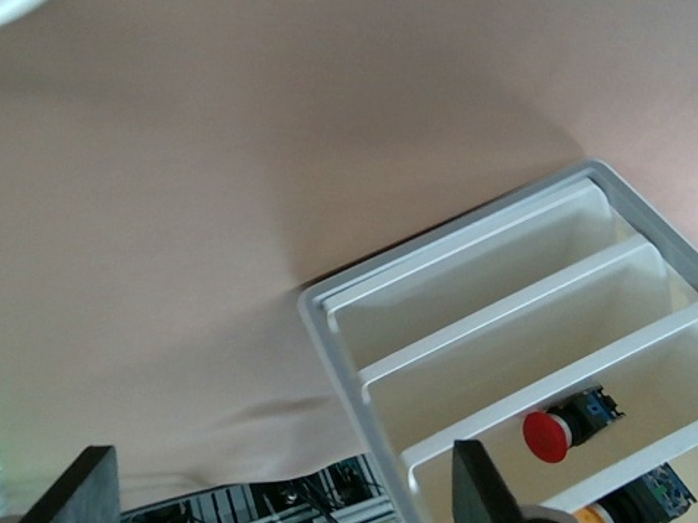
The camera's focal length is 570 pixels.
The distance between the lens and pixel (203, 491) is 76.3 centimeters.
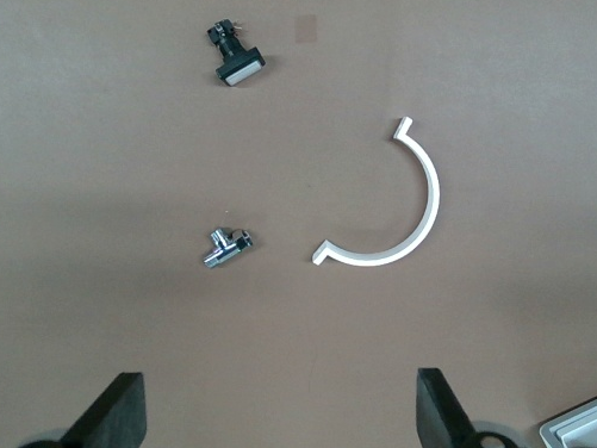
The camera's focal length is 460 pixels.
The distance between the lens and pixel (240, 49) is 49.3 centimeters.
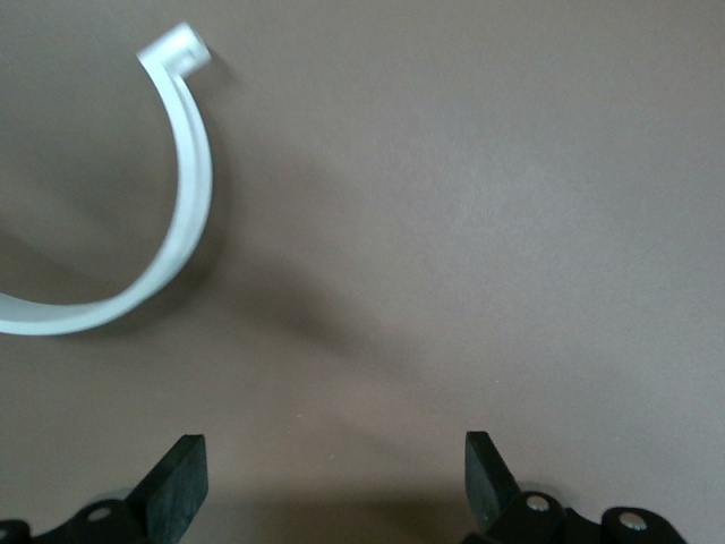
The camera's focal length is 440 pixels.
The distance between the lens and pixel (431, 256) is 23.9 centimeters.
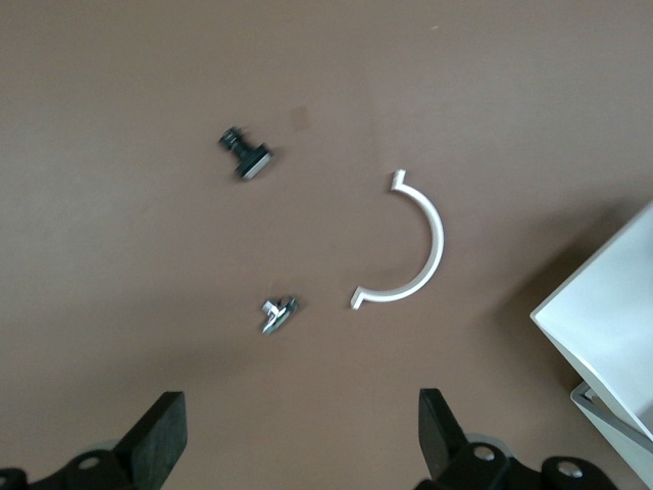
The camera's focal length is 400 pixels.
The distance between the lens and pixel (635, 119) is 55.3 centimeters.
